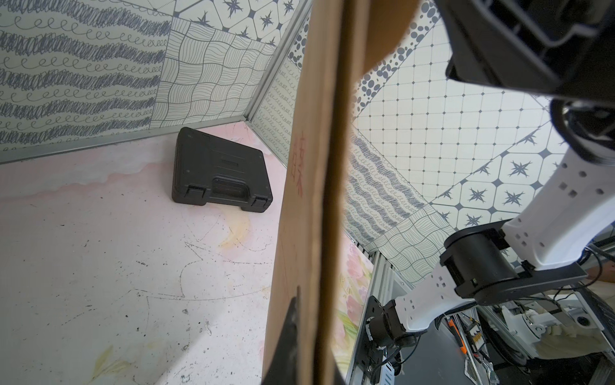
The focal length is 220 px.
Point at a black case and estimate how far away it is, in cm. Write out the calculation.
Pixel: (221, 170)
Edges: (174, 164), (267, 175)
Span in the image = sqrt((267 - 174)**2 + (175 - 164)**2) = 94 px
Physical span ~ 22.8 cm
Depth = focal length * physical span / span in the image = 220 * 22.8 / 94 = 53.4 cm
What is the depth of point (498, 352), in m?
1.267
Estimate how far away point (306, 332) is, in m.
0.073
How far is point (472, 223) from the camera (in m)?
0.671
